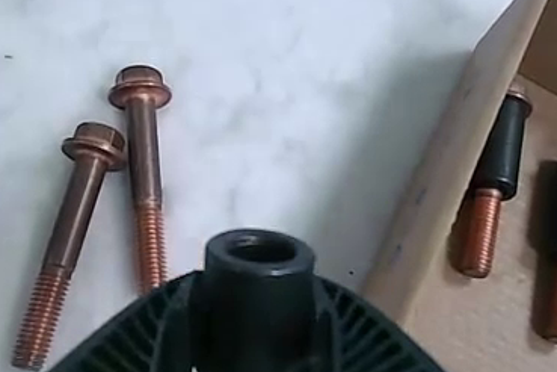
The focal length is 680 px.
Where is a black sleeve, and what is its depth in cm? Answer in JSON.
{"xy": [257, 348], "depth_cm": 11.8}
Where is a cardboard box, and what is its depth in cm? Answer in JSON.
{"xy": [467, 144], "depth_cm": 20.5}
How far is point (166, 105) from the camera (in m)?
0.231
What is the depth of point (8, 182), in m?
0.215
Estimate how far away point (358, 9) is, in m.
0.271
